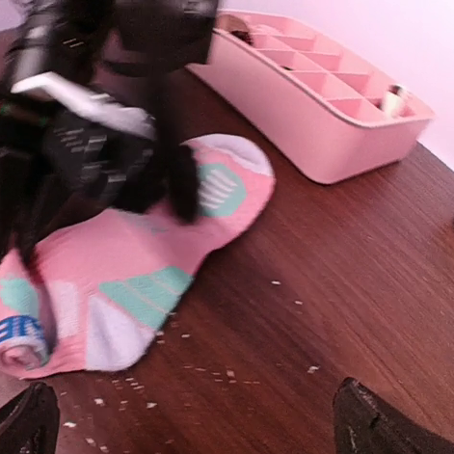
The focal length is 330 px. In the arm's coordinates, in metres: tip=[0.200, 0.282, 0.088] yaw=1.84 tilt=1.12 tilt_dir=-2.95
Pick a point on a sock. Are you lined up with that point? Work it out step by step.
Sock: at (117, 270)
Spot straight below the gripper: (170, 428)
Error right in the image ≈ -0.036 m
Error up in the image ≈ 0.090 m
Image right, in the arm's axes = (cos(yaw), sin(yaw)) = (cos(1.84), sin(1.84)) = (-0.266, 0.964)
Image up, in the arm's axes = (-sin(yaw), cos(yaw)) = (-0.964, -0.266)
Move = error right × image right + error up × image up = -0.036 × (-0.266, 0.964) + 0.090 × (-0.964, -0.266) = (-0.077, -0.059) m
Goal = tip + move = (0.200, 0.282) + (-0.077, -0.059) = (0.123, 0.223) m
Distance to move = √((-0.077)² + (-0.059)²) = 0.097 m
Lined up (within 0.02 m)? 0.097 ≥ 0.02, so no
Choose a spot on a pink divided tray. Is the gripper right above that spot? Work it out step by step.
Pink divided tray: at (315, 110)
Spot straight below the gripper: (170, 428)
Error right in the image ≈ 0.111 m
Error up in the image ≈ 0.227 m
Image right, in the arm's axes = (cos(yaw), sin(yaw)) = (cos(1.84), sin(1.84)) = (-0.266, 0.964)
Image up, in the arm's axes = (-sin(yaw), cos(yaw)) = (-0.964, -0.266)
Move = error right × image right + error up × image up = 0.111 × (-0.266, 0.964) + 0.227 × (-0.964, -0.266) = (-0.248, 0.047) m
Goal = tip + move = (0.200, 0.282) + (-0.248, 0.047) = (-0.048, 0.329) m
Distance to move = √((-0.248)² + 0.047²) = 0.252 m
Lined up (within 0.02 m)? 0.252 ≥ 0.02, so no
